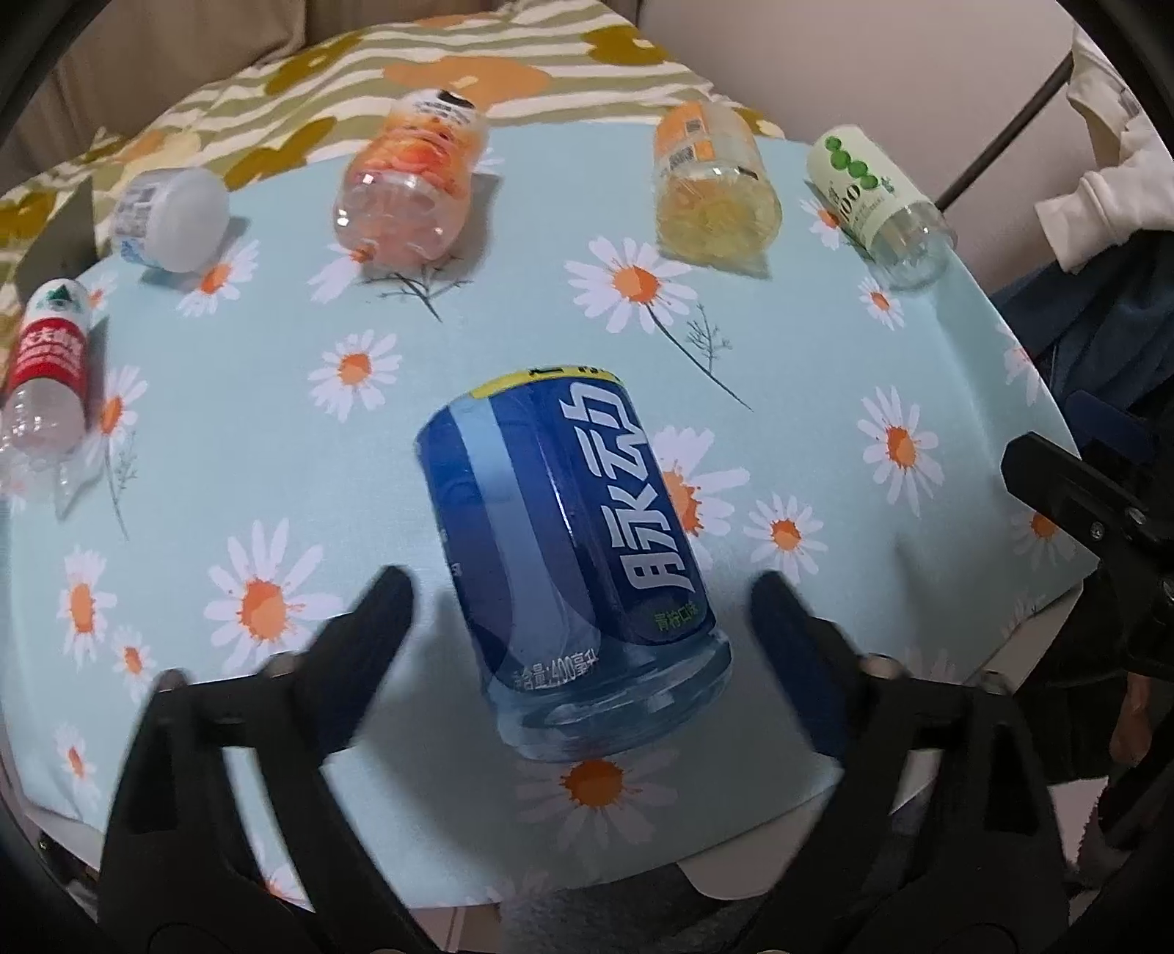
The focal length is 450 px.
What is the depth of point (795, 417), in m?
0.185
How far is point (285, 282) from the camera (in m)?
0.179
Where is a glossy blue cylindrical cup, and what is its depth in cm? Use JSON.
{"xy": [573, 558], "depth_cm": 8.9}
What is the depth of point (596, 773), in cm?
12.3
